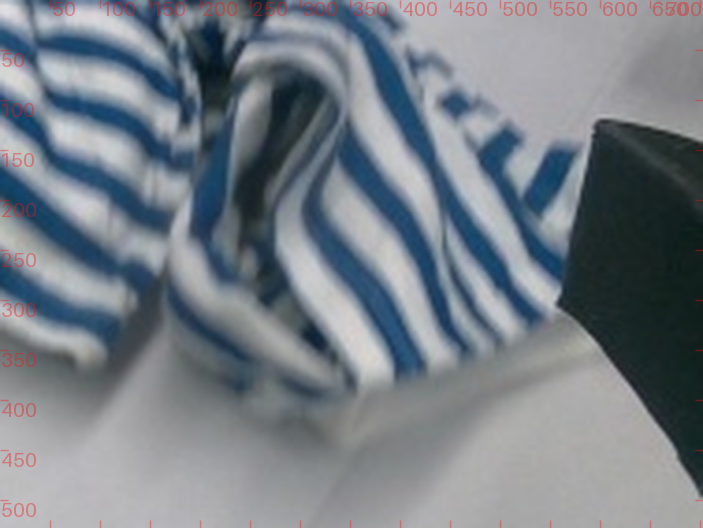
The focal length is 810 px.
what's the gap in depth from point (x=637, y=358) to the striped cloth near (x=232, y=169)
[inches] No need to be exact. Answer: 4 in
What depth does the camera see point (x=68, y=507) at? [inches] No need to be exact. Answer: 8 in
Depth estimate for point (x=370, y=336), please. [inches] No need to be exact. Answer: 7 in
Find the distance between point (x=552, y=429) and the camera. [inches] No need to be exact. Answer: 10 in
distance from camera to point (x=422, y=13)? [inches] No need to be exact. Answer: 13 in
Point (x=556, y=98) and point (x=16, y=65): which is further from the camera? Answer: point (x=556, y=98)
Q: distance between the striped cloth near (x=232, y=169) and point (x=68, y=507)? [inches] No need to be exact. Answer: 4 in
